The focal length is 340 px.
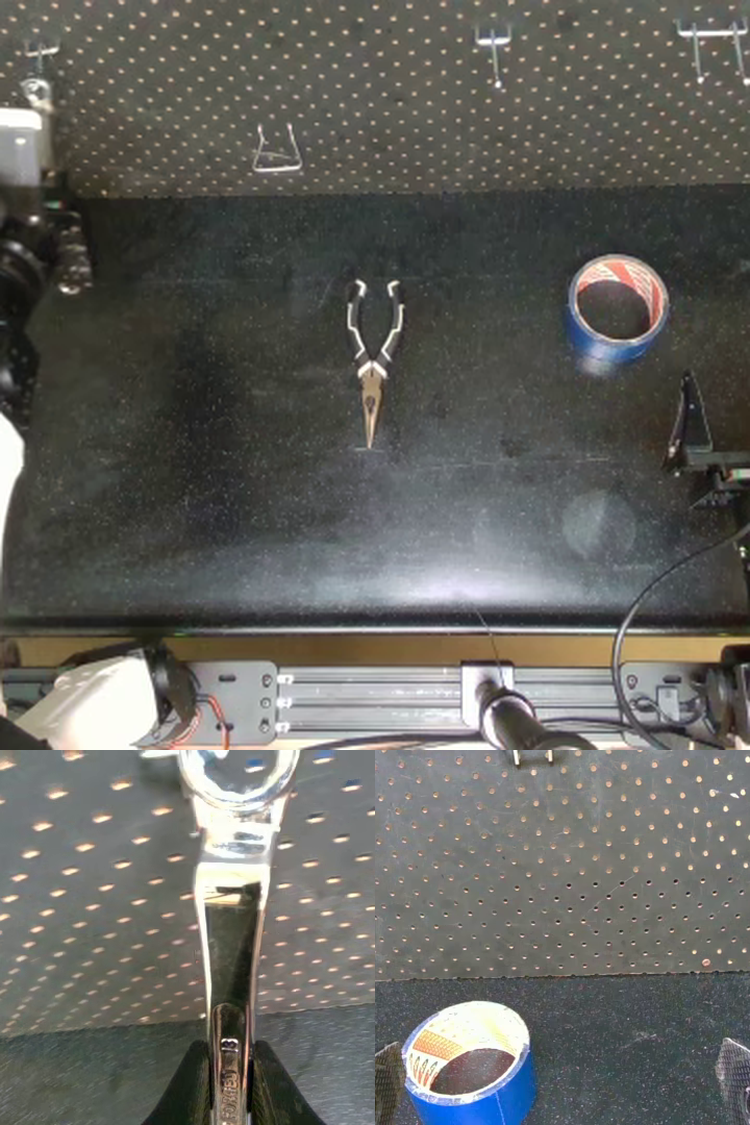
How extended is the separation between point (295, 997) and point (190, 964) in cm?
10.1

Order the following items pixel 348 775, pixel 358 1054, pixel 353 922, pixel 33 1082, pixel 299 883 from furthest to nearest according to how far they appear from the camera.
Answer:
pixel 33 1082 → pixel 358 1054 → pixel 353 922 → pixel 299 883 → pixel 348 775

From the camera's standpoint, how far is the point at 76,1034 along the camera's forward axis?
323mm

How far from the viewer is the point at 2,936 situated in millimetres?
213

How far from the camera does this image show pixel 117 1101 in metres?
0.284

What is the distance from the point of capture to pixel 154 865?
16.5 centimetres

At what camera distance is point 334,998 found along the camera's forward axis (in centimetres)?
27.5

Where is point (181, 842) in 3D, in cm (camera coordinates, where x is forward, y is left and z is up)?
(15.4, 0.2, 4.3)

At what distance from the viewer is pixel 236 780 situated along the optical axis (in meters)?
0.127

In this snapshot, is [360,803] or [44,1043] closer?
[360,803]

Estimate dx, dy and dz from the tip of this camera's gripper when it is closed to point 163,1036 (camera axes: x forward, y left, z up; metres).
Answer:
(0.210, 0.031, -0.053)

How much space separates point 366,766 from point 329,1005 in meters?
0.215

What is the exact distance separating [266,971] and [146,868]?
0.397 feet

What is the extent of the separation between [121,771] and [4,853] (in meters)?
0.071

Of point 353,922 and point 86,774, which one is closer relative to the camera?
point 86,774

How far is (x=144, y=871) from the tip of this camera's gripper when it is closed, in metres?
0.104

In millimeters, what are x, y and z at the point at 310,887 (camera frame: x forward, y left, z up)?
(172, -65, 27)

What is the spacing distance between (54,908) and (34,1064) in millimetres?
191

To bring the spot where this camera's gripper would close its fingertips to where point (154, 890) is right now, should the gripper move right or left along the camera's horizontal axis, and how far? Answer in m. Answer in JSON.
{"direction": "left", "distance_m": 0.027}

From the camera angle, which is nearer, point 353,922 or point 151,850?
point 151,850

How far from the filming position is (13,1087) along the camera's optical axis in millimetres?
308

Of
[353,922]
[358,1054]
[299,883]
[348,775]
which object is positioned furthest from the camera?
[358,1054]

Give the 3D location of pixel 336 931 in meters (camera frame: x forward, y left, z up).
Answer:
(0.202, -0.093, 0.004)

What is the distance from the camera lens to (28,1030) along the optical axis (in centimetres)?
32.5

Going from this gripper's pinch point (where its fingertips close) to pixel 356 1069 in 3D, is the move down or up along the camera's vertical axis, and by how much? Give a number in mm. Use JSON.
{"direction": "down", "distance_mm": 70}

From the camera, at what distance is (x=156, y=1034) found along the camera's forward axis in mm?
308

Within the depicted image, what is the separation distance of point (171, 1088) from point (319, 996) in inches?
9.04
